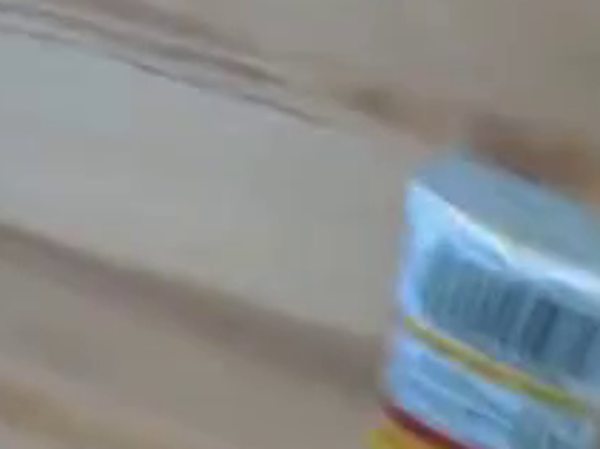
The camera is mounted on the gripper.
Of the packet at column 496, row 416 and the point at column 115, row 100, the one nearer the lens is the packet at column 496, row 416.
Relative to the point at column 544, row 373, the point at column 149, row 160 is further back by 0.05m.
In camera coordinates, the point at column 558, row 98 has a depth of 0.12m.
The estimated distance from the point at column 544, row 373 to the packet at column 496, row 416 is 0.01m.
